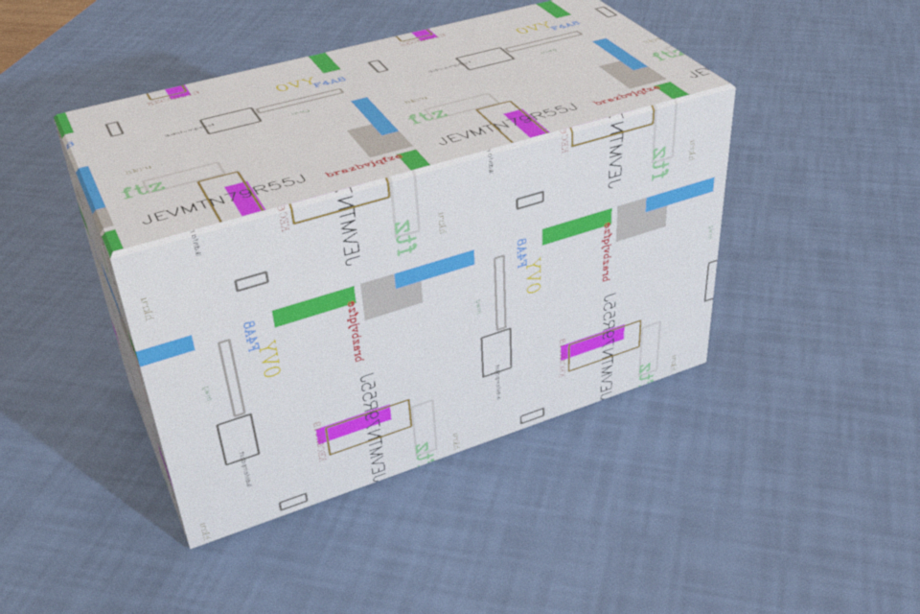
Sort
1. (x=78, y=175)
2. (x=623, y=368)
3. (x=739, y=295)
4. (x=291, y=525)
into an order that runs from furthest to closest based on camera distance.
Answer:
(x=739, y=295), (x=623, y=368), (x=291, y=525), (x=78, y=175)

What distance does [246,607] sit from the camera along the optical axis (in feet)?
0.771

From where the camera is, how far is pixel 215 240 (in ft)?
0.687

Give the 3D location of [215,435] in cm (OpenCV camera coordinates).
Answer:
(-5.0, 2.6, 23.4)

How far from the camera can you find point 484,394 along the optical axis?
26.1 cm

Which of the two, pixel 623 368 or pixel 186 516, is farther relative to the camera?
pixel 623 368

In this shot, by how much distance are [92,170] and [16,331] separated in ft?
0.350

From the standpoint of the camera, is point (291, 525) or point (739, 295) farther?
point (739, 295)

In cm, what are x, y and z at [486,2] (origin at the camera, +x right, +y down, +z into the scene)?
(1.1, -13.0, 48.9)

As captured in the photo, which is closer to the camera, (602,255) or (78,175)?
(78,175)

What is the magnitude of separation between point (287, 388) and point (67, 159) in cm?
6.9

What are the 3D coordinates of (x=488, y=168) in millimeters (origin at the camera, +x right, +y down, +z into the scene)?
(6, -28, 228)

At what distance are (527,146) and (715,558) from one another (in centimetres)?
9.5

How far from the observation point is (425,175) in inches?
8.73

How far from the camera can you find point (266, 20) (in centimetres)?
48.4

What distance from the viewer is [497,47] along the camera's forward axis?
0.265 m

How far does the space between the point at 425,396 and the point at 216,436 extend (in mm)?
47

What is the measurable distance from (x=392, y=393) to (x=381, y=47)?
82 millimetres

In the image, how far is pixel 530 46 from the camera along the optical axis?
264 millimetres

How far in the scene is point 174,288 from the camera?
0.693 ft

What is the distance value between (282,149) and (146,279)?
0.135ft

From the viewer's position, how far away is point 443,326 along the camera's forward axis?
0.245 m

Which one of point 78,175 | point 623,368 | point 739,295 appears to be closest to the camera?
point 78,175
